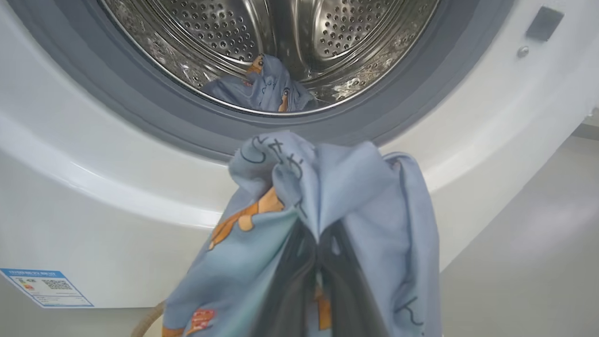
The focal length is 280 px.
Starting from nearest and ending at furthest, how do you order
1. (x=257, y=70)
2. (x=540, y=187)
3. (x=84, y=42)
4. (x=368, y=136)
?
1. (x=84, y=42)
2. (x=368, y=136)
3. (x=257, y=70)
4. (x=540, y=187)

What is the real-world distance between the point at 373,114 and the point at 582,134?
1.338 m

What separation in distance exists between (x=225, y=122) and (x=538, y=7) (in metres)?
0.257

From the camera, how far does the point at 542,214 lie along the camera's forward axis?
669 millimetres

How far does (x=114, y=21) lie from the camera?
21.8 cm

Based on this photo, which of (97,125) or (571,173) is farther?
(571,173)

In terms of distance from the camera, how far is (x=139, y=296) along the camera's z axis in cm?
37.4

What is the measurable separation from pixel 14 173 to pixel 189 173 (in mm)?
123

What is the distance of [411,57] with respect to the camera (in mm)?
235

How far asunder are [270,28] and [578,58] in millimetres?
374

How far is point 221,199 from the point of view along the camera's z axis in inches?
11.09

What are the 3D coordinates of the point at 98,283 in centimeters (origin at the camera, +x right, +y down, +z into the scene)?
(-23.7, 13.6, 34.3)

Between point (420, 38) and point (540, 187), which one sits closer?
point (420, 38)

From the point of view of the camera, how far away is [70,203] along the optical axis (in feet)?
0.809

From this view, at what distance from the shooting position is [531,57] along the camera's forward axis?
0.649 ft

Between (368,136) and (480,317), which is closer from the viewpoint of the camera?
(368,136)

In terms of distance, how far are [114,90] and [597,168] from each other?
1383 millimetres

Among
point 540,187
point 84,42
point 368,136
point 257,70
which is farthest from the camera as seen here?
point 540,187

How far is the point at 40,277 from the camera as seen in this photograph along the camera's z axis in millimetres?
327

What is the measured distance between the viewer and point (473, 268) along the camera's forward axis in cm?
52.5

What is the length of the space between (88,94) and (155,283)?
0.248 meters

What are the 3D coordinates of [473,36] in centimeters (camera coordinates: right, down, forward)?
(12.6, -9.6, 18.8)

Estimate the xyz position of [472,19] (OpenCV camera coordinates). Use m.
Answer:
(0.121, -0.104, 0.181)
